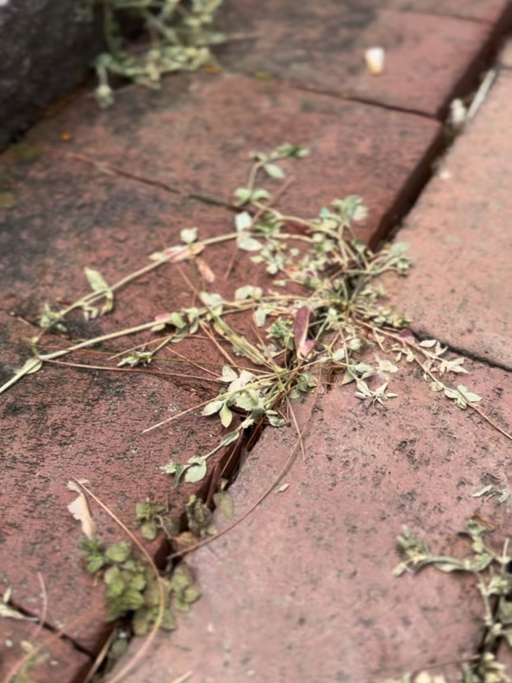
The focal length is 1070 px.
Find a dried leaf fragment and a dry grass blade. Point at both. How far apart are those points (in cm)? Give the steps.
Dried leaf fragment: at (82, 510), depth: about 29.9 cm
Dry grass blade: at (261, 499), depth: about 30.0 cm
Difference in the image plane: about 5.0 cm
Depth difference = 30.0 - 29.9 = 0.1 cm
Distance = sqrt(difference in the image plane^2 + depth difference^2) = sqrt(5.0^2 + 0.1^2) = 5.0 cm
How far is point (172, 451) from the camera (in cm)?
31.2
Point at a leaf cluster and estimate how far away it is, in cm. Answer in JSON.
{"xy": [138, 581], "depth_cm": 28.4}
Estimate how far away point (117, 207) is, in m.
0.388
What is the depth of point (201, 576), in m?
0.288
